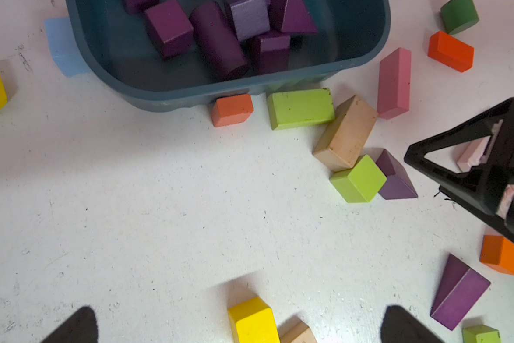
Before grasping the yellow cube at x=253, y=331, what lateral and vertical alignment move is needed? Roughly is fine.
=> Right: 1 cm, down: 11 cm
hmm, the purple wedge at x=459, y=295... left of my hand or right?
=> Right
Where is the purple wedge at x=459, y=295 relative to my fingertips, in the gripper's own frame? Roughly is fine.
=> Right: 21 cm, down: 15 cm, forward: 13 cm
